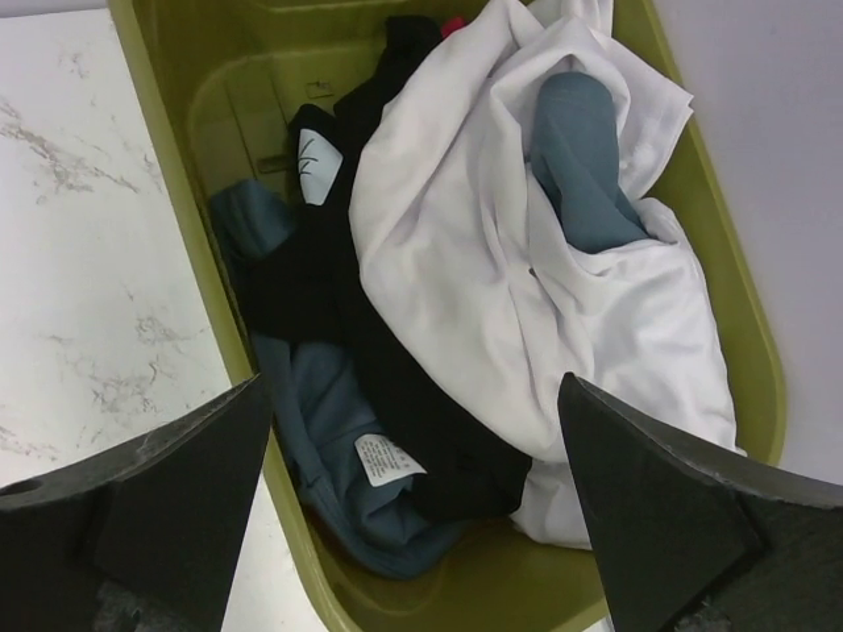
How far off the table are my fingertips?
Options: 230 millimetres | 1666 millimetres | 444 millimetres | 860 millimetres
230 millimetres
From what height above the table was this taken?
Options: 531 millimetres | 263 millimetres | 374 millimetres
374 millimetres
